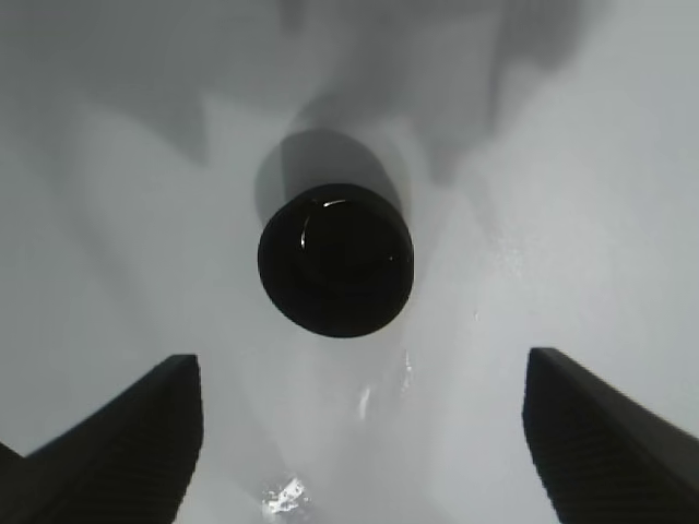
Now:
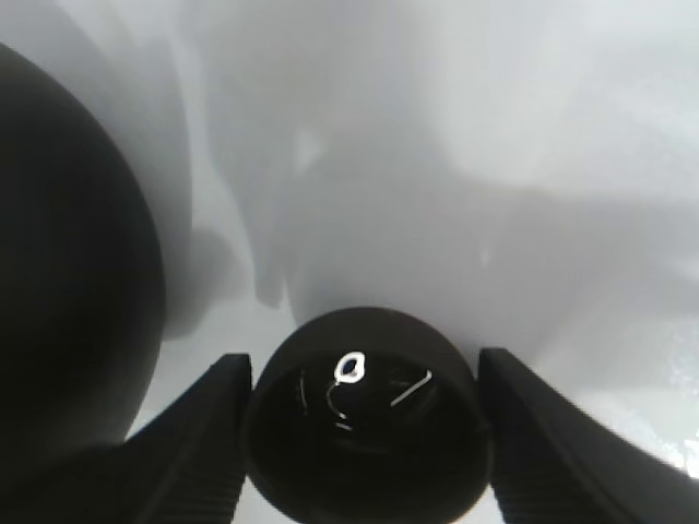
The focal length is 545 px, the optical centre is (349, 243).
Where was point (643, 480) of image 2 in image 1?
on the gripper
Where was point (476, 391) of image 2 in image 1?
on the gripper
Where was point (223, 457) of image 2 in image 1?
on the gripper
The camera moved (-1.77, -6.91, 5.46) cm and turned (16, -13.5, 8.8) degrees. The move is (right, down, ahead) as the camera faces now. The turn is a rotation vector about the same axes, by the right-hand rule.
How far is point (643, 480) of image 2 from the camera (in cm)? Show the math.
Same point in image 1: it moves with the camera, so can't triangulate
Depth ≈ 6.9 cm
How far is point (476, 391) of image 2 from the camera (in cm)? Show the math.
Same point in image 1: it moves with the camera, so can't triangulate
Depth ≈ 9.6 cm
